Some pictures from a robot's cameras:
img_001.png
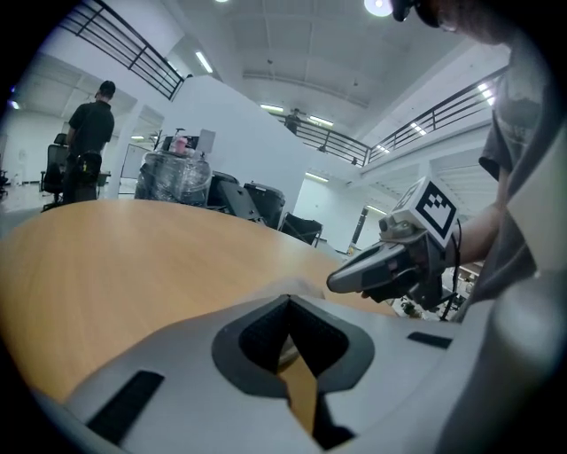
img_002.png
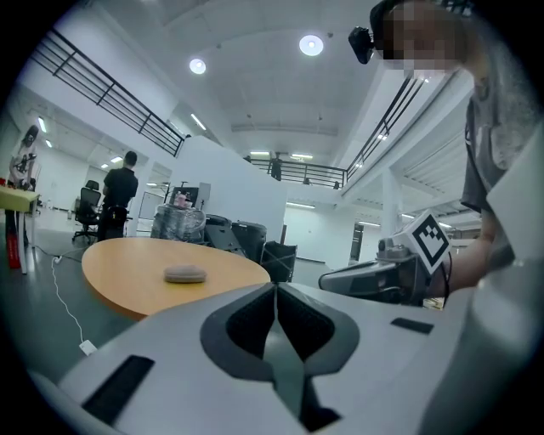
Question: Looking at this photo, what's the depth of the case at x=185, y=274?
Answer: 0.40 metres

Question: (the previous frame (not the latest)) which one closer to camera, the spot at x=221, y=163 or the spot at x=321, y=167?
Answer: the spot at x=221, y=163

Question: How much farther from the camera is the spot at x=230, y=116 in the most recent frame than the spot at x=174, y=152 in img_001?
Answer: 3.92 metres

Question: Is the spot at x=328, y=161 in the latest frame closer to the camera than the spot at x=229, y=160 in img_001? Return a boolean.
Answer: false

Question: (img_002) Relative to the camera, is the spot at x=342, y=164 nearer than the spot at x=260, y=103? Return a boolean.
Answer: false

